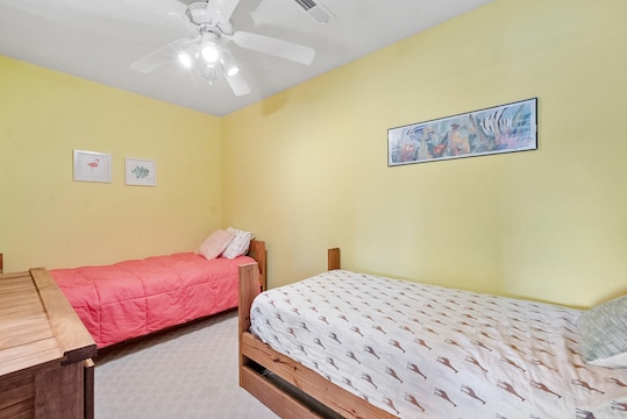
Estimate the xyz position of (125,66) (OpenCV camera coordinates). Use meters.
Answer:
(-1.71, -1.29, 2.40)

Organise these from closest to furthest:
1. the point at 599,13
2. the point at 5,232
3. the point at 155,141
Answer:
the point at 599,13
the point at 5,232
the point at 155,141

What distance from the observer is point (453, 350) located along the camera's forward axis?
3.28 ft

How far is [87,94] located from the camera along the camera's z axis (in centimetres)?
266

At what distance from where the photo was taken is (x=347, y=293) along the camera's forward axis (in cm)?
169

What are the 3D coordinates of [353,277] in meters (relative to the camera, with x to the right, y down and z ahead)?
(0.32, 0.55, 2.08)

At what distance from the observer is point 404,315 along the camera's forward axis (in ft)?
4.33

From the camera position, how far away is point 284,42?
154cm

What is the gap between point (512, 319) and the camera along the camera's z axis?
1.27m

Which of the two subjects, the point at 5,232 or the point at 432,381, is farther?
the point at 5,232

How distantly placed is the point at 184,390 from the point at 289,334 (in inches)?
34.9

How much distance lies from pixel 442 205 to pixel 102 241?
3.30 m

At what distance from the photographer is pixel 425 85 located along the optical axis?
1.95 meters

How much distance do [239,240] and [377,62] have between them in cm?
232

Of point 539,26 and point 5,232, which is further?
point 5,232

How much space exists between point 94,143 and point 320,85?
2.40 metres

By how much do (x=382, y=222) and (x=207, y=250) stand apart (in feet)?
6.91

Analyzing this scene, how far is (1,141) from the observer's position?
7.40ft

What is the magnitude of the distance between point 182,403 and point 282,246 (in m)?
1.63

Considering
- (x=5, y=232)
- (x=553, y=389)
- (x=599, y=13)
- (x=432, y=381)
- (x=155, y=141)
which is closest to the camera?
(x=553, y=389)

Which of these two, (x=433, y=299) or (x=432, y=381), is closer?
(x=432, y=381)

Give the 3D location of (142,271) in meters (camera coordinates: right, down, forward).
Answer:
(-1.59, 0.58, 2.43)

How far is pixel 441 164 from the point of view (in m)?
1.88
